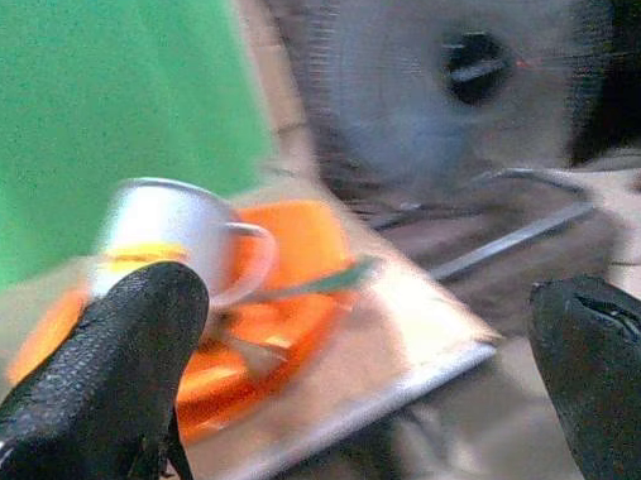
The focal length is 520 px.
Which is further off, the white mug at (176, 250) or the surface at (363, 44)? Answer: The surface at (363, 44) is farther.
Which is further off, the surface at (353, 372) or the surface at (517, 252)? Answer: The surface at (517, 252) is farther.
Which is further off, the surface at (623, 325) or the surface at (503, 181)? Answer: The surface at (503, 181) is farther.
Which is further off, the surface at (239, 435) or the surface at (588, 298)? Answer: The surface at (239, 435) is farther.
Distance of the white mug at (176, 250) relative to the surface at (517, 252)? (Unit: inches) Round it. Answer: Close to 25 in.
